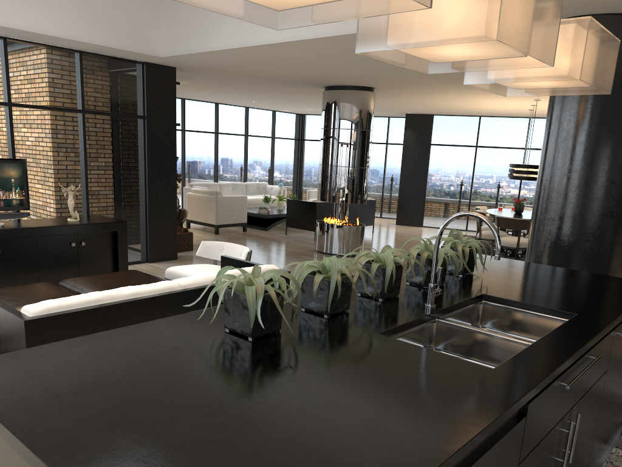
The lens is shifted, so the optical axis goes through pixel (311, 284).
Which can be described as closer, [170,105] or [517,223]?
[170,105]

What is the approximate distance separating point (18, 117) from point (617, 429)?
21.7 feet

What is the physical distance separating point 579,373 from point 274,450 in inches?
51.1

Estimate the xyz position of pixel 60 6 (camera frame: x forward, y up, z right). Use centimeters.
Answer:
(570, 296, -267)

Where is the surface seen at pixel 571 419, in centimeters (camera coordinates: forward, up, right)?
(195, -49, 95)

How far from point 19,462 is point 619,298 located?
2599 mm

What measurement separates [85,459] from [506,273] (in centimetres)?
255

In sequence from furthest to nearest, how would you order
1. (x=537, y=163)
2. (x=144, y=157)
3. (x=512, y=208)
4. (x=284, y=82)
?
(x=537, y=163) > (x=512, y=208) > (x=284, y=82) > (x=144, y=157)

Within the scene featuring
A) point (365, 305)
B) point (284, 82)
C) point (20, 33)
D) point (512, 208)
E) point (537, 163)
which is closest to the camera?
point (365, 305)

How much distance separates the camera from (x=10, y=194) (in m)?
5.84

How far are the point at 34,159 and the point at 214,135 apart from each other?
23.5ft

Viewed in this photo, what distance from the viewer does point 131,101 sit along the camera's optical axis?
283 inches

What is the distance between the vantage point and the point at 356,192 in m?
8.83

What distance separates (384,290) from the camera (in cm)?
233

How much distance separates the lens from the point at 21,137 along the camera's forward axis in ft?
20.6

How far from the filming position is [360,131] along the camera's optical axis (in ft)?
28.2

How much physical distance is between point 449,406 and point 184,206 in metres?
12.0

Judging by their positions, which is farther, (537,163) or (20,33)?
(537,163)

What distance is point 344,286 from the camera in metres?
2.09

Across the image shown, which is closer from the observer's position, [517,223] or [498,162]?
[517,223]

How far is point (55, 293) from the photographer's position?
14.1 feet

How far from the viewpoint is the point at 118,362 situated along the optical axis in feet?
5.01

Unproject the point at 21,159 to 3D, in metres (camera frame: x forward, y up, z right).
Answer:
(5.86, 1.37, -3.16)
